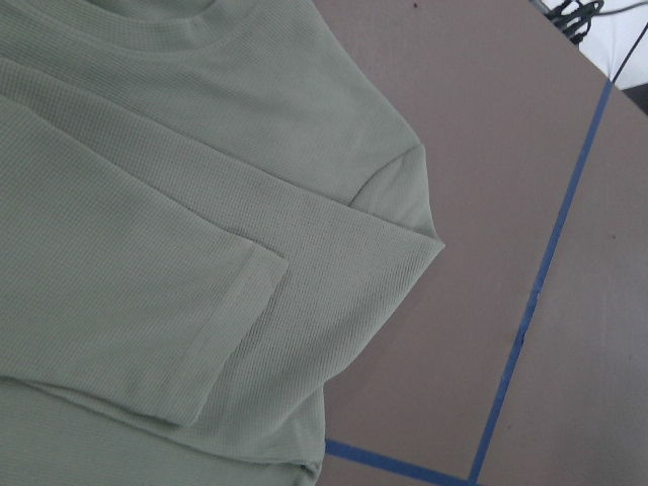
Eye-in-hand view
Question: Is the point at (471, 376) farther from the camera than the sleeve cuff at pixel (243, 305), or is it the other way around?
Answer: the point at (471, 376)

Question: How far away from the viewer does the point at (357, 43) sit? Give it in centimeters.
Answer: 33.4 centimeters

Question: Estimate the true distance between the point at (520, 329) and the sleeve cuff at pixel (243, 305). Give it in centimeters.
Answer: 24.8 centimeters

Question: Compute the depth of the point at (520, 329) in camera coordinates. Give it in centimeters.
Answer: 40.5 centimeters

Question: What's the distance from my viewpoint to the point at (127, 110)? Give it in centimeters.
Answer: 26.8 centimeters

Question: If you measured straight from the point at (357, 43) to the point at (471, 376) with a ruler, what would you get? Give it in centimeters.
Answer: 27.1 centimeters

